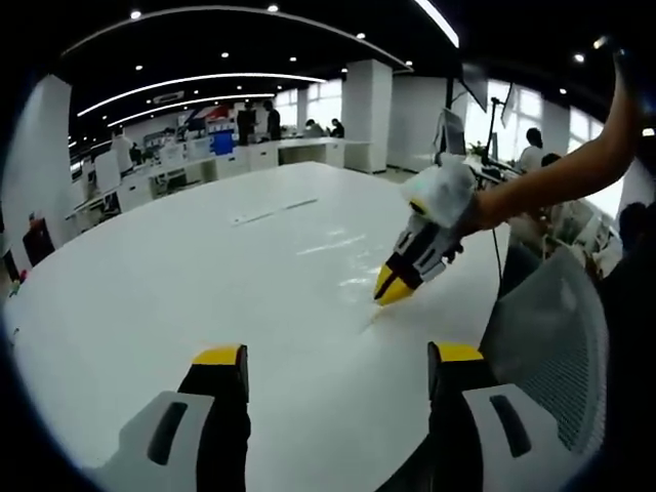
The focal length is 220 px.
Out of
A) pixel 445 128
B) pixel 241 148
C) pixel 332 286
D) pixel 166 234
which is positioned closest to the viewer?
pixel 332 286

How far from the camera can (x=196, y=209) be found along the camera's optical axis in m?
0.641

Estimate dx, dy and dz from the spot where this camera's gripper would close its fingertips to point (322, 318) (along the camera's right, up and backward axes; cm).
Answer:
(-1.4, -5.0, -17.2)

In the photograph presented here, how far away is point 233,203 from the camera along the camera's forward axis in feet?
2.227

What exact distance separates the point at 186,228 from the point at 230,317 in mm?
397

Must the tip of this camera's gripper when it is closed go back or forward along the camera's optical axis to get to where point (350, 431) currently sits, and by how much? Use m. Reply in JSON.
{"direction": "forward", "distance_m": 0.036}

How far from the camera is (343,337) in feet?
0.877

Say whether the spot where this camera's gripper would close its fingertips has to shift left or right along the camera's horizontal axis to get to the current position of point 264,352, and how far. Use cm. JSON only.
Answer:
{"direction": "left", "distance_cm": 8.4}

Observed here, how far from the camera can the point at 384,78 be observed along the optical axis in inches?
148.17

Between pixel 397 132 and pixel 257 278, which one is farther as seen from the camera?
pixel 397 132

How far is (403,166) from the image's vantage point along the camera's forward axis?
4.933m

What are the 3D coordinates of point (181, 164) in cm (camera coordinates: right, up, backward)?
(-162.2, 87.7, -178.2)

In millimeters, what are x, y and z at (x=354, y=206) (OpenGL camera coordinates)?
(62, 124, -664)

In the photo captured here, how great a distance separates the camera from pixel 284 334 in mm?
267

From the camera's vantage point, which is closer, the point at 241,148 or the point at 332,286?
the point at 332,286

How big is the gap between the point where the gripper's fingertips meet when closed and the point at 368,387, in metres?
0.140

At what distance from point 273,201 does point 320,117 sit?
19.800ft

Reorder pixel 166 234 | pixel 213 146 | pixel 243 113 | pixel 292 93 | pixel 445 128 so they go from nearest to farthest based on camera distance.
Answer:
pixel 166 234
pixel 445 128
pixel 213 146
pixel 243 113
pixel 292 93

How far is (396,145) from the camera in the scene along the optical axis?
15.864 ft

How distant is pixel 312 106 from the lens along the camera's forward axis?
216.32 inches

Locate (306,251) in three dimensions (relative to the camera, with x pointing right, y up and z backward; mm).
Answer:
(-55, -10, -438)

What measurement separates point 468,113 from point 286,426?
17.531 feet

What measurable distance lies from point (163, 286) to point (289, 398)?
12.50 inches

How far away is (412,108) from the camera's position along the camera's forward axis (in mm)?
4180

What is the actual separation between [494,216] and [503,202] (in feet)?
0.077

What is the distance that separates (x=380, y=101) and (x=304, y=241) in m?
4.895

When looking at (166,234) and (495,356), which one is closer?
(495,356)
